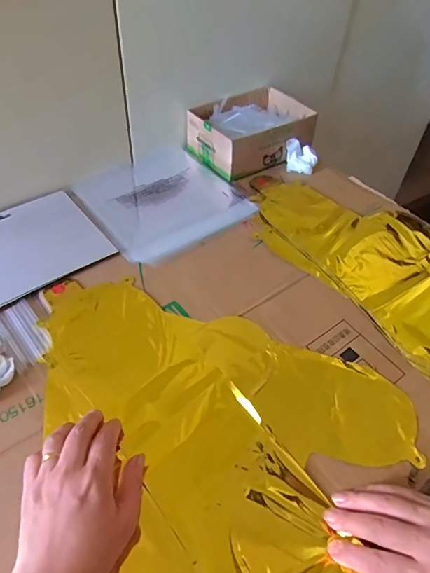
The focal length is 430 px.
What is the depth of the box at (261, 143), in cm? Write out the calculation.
Opposite edges: (190, 152), (314, 110)
Actual size ≈ 22.3 cm
Apparent size = √((314 - 190)² + (152 - 110)²) = 131 px
Distance from the camera = focal length · actual size / apparent size = 430 · 22.3 / 131 = 73.2 cm
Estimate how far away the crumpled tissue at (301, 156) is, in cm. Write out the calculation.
Opposite edges: (298, 139), (298, 173)
Actual size ≈ 5.5 cm
Apparent size = 173 - 139 = 34 px
Distance from the camera = focal length · actual size / apparent size = 430 · 5.5 / 34 = 69.6 cm
